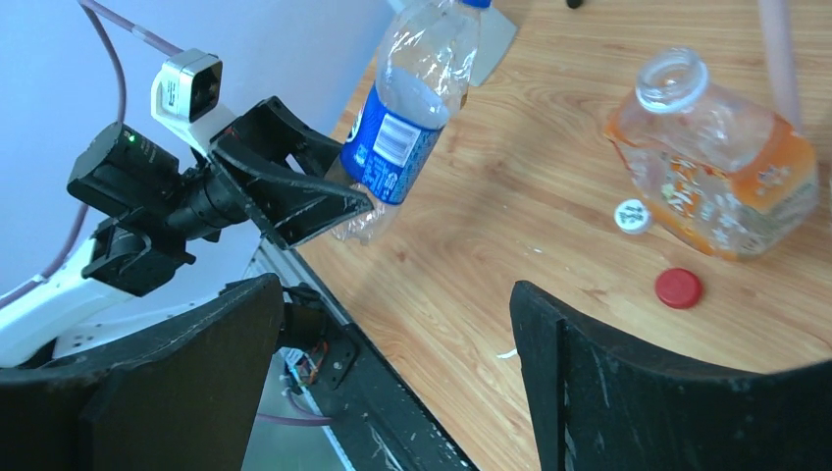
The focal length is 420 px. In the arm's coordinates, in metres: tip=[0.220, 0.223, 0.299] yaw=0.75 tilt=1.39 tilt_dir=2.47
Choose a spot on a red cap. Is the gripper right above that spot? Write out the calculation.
Red cap: pixel (677, 282)
Where the gripper would land: (636, 371)
Offset right in the image ≈ 0.047 m
Offset up in the image ≈ 0.063 m
Image right, in the arm's axes = (cos(yaw), sin(yaw)) = (cos(0.75), sin(0.75)) = (0.732, 0.682)
Image up, in the arm's axes = (-sin(yaw), cos(yaw)) = (-0.682, 0.732)
Move = offset right × image right + offset up × image up = 0.047 × (0.732, 0.682) + 0.063 × (-0.682, 0.732) = (-0.009, 0.078) m
Goal = tip + move = (0.220, 0.223) + (-0.009, 0.078) = (0.211, 0.301) m
Distance to move = √((-0.009)² + 0.078²) = 0.079 m
Lined up (within 0.02 m)? 0.079 ≥ 0.02, so no
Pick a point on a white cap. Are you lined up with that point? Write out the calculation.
White cap: pixel (634, 220)
Where the gripper would land: (636, 371)
Offset right in the image ≈ 0.030 m
Offset up in the image ≈ 0.124 m
Image right, in the arm's axes = (cos(yaw), sin(yaw)) = (cos(0.75), sin(0.75)) = (0.732, 0.682)
Image up, in the arm's axes = (-sin(yaw), cos(yaw)) = (-0.682, 0.732)
Move = offset right × image right + offset up × image up = 0.030 × (0.732, 0.682) + 0.124 × (-0.682, 0.732) = (-0.063, 0.111) m
Goal = tip + move = (0.220, 0.223) + (-0.063, 0.111) = (0.157, 0.334) m
Distance to move = √((-0.063)² + 0.111²) = 0.128 m
Lined up (within 0.02 m)? 0.128 ≥ 0.02, so no
